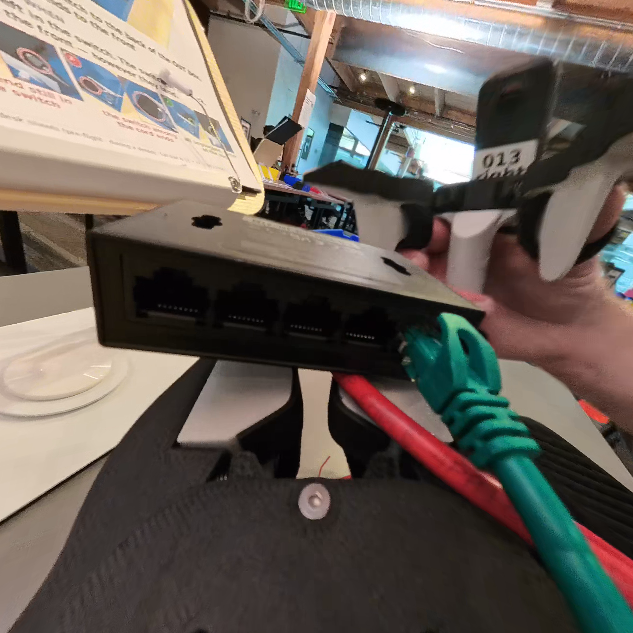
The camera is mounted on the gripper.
The camera sees the spot at (566, 111) at a depth of 118.2 inches.
The Euclidean distance from the spot at (199, 368) to the spot at (566, 111) measures 185.4 inches.
Between the spot at (174, 26) and the spot at (223, 183), the object deeper in the scene is the spot at (174, 26).
The straight-line distance between the spot at (223, 183) and the spot at (624, 111) is 7.8 inches.
The camera's distance to the spot at (65, 145) comes out to 4.5 inches.
The distance between the lens and the spot at (591, 130) is 3.9 inches.
The distance from the camera to the spot at (199, 368) is 3.3 inches.
